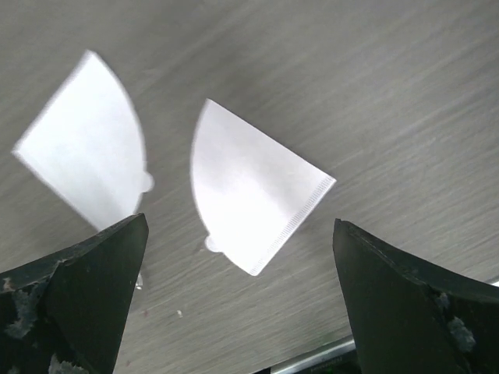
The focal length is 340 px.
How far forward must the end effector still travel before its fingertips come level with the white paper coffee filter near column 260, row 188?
Roughly 3.8 inches
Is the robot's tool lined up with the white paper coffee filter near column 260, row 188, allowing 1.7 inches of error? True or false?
False
